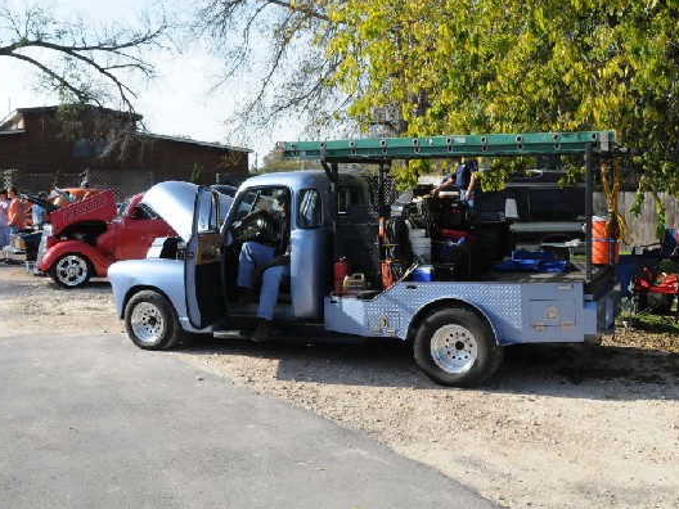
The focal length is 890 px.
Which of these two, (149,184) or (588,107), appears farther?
(149,184)

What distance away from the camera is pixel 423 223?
8824mm

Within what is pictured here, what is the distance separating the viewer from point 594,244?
959 cm

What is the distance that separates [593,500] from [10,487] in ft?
11.9

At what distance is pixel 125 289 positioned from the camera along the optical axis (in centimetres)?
1015

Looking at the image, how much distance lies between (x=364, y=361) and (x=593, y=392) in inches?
98.6

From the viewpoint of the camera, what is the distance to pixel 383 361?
9.51 m

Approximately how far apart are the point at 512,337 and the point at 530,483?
2.48 m

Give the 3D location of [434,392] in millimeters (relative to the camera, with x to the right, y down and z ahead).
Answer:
(869, 1272, 8153)

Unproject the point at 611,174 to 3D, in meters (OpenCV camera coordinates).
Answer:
(2.87, -0.85, 9.33)

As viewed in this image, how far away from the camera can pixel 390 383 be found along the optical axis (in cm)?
853

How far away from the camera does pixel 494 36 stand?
10254 mm

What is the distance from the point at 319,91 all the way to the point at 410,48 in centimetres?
745

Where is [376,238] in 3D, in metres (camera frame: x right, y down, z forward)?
(0.37, -0.16, 8.90)

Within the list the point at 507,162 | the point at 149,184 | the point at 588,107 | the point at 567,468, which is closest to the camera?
the point at 567,468

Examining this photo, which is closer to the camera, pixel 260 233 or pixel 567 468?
pixel 567 468

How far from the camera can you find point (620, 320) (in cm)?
1172

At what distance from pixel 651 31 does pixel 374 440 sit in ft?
17.6

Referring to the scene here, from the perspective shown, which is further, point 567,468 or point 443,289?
point 443,289

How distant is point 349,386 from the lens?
27.7ft

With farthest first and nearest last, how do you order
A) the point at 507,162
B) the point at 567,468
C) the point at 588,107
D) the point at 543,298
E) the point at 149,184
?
the point at 149,184 > the point at 507,162 > the point at 588,107 > the point at 543,298 > the point at 567,468

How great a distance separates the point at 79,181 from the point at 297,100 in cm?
1599

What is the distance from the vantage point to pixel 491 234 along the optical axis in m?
9.91
